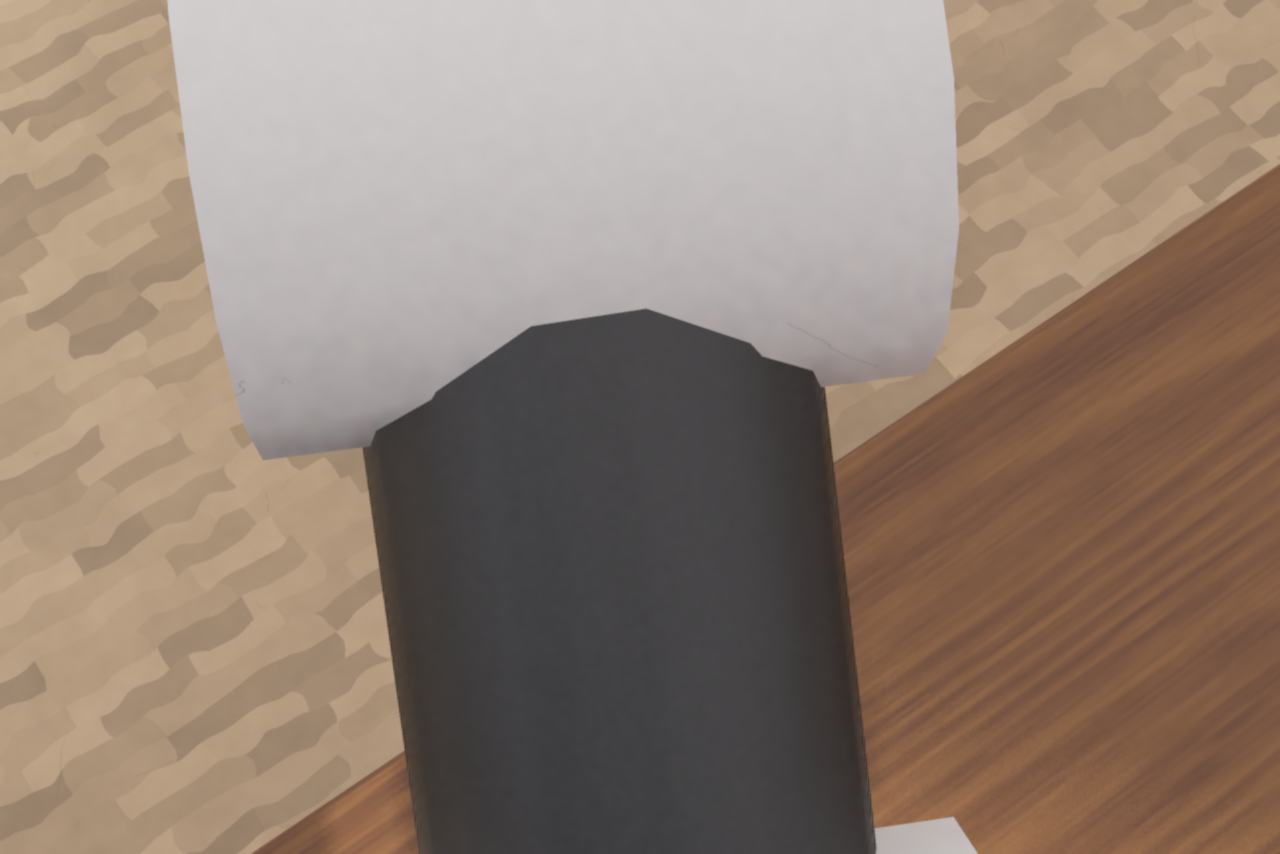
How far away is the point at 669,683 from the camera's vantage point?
0.263 m

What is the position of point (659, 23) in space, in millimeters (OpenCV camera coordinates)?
(2, -46, 246)

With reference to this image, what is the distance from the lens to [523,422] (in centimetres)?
25.9

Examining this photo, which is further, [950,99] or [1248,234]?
[1248,234]

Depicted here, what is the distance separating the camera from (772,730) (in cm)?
26.9

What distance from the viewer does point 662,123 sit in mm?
246

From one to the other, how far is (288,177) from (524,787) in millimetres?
80

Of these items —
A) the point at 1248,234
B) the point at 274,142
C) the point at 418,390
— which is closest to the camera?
the point at 274,142

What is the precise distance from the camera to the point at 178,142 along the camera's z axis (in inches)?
60.09

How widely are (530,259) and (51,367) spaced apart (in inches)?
49.12

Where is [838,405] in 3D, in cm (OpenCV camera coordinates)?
(13.0, -1.4, 142.5)

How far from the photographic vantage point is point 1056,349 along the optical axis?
0.560 meters

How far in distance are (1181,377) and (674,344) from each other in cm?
32.5

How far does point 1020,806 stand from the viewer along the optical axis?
501 mm

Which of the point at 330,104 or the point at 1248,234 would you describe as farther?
the point at 1248,234

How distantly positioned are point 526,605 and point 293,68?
69 millimetres

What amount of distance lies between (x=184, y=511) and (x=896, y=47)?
1189mm

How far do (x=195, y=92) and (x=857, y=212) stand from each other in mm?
76

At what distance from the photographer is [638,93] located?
0.804ft

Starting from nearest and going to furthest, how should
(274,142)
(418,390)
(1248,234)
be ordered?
(274,142)
(418,390)
(1248,234)

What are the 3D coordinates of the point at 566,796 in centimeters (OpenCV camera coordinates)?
(-0.9, 4.5, 26.5)

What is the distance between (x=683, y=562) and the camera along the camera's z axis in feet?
0.858

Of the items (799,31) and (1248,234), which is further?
(1248,234)
